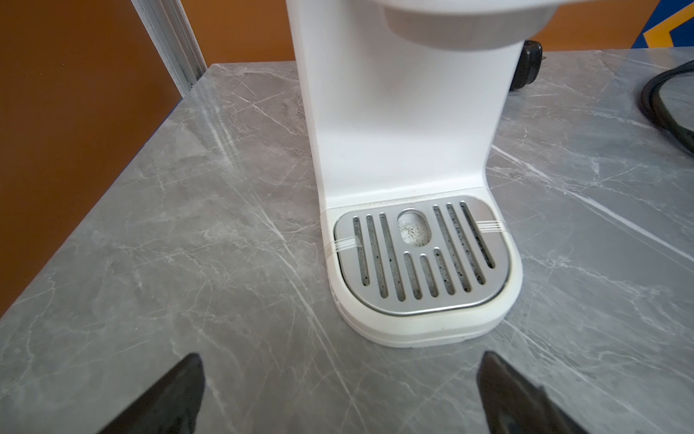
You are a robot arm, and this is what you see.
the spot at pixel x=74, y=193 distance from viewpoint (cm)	26.5
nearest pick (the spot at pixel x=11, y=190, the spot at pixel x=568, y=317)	spot at pixel x=568, y=317
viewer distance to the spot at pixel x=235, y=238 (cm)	21.4
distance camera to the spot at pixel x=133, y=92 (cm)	33.9
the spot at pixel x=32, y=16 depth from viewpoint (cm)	23.6
